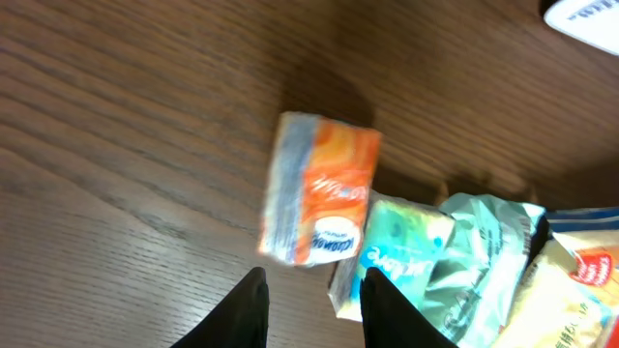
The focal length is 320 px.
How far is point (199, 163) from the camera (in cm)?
17.5
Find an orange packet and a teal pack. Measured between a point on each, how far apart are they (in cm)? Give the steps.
Orange packet: pixel (325, 156), depth ~ 15.5 cm
Teal pack: pixel (409, 228), depth ~ 16.9 cm
Offset across the image ~ 6.0 cm
Depth offset = 16.9 - 15.5 = 1.4 cm
Distance = sqrt(offset across the image**2 + depth offset**2) = sqrt(6.0**2 + 1.4**2) = 6.2 cm
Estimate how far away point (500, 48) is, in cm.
19.9
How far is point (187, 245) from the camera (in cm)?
18.1
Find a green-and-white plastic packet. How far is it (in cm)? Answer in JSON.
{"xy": [465, 304], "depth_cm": 18.7}
